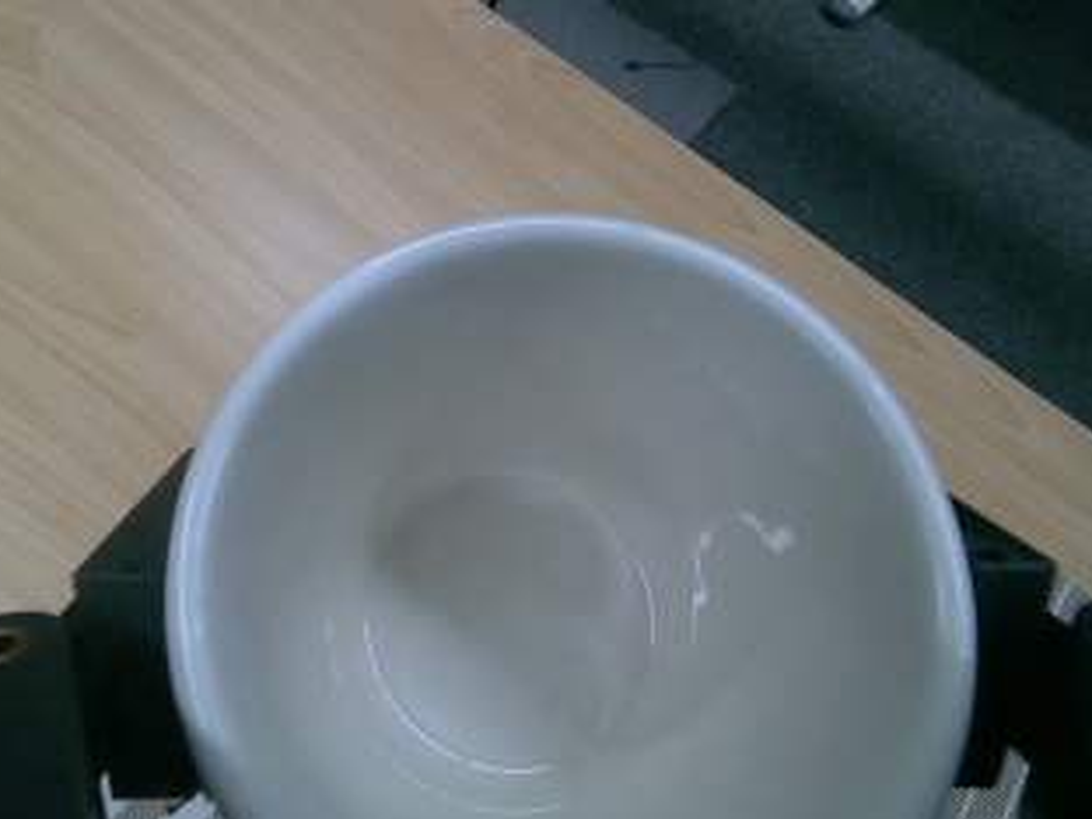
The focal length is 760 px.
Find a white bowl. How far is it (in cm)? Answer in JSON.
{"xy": [572, 600], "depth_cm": 9.7}
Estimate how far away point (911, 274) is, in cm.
116.0
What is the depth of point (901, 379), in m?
0.332
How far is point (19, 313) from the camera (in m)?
0.298
